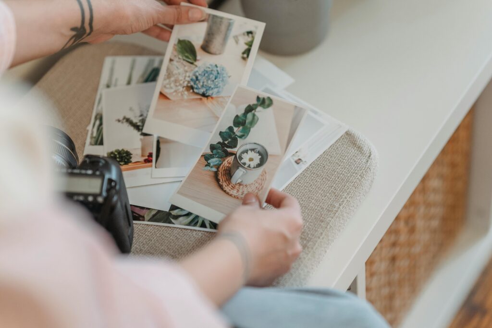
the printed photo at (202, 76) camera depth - 87.0cm
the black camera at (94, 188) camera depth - 68.0cm
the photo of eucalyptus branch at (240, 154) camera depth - 78.4cm
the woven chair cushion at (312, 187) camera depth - 79.6cm
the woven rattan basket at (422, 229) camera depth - 109.2cm
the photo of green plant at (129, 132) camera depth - 87.6cm
